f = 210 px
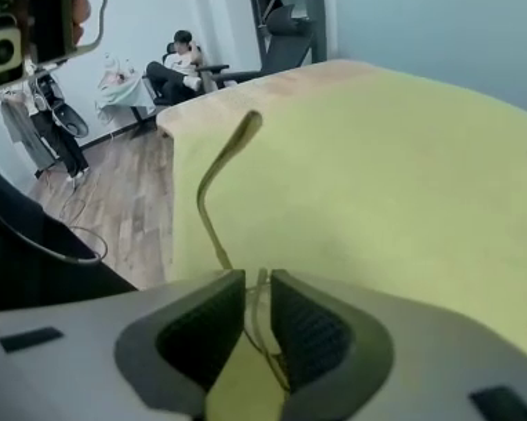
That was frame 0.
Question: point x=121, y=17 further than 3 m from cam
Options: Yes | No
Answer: No

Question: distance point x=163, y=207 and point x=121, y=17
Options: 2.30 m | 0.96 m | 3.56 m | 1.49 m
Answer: 2.30 m

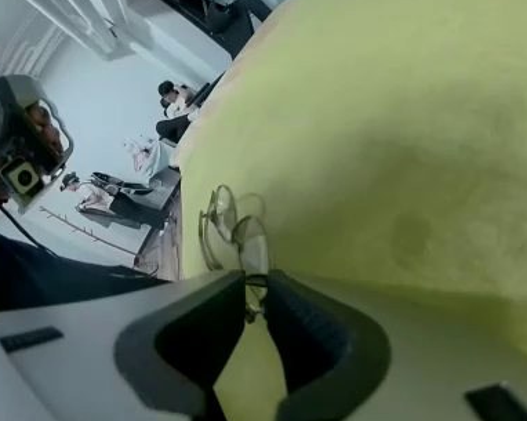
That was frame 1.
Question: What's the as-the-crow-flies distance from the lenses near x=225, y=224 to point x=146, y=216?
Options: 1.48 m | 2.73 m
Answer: 2.73 m

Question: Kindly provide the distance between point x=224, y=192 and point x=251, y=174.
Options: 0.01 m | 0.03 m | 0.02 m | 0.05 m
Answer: 0.05 m

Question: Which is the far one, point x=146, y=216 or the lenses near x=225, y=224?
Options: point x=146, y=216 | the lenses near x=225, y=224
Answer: point x=146, y=216

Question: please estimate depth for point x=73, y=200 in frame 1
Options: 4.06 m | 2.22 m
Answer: 2.22 m

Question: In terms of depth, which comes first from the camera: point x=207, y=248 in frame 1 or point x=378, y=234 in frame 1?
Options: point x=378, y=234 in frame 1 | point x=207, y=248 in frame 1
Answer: point x=378, y=234 in frame 1

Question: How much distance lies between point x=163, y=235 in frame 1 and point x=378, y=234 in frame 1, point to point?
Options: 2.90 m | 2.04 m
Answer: 2.90 m

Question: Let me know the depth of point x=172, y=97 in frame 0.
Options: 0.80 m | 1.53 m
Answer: 1.53 m

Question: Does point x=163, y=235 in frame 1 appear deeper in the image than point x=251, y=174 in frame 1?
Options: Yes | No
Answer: Yes

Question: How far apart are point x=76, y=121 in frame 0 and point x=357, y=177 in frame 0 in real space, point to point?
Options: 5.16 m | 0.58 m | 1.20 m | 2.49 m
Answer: 2.49 m

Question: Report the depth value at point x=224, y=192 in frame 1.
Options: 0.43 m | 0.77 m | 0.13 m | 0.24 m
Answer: 0.24 m

